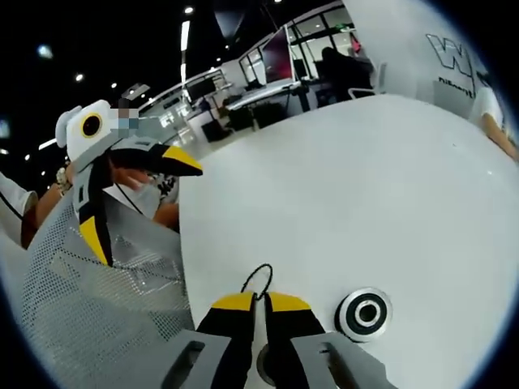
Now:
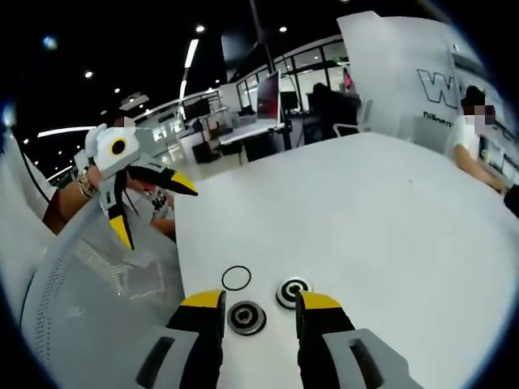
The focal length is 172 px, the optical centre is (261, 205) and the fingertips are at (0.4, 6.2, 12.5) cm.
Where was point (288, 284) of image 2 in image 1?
[359, 301]
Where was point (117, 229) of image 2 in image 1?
[87, 237]
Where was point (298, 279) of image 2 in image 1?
[370, 292]
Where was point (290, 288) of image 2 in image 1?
[362, 309]
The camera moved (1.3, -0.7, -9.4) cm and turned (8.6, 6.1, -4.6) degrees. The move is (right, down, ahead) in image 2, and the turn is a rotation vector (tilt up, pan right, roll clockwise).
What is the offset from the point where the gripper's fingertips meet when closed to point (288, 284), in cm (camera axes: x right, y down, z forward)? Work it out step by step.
In image 1: (359, 301)
Lens distortion: too large to triangulate
Estimated depth ≈ 18.5 cm
Right of the camera ≈ 3.1 cm
Down from the camera ≈ 9.2 cm
Offset = (right, down, depth) - fingertips = (3.1, 9.2, 18.5) - (0.4, 6.2, 12.5) = (2.7, 3.0, 6.0) cm
Between the fingers? no
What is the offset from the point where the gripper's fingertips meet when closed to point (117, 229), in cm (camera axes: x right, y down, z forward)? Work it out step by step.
In image 1: (87, 237)
Lens distortion: too large to triangulate
Estimated depth ≈ 16.0 cm
Right of the camera ≈ -18.4 cm
Down from the camera ≈ 3.1 cm
Offset = (right, down, depth) - fingertips = (-18.4, 3.1, 16.0) - (0.4, 6.2, 12.5) = (-18.8, -3.1, 3.5) cm
Between the fingers? no
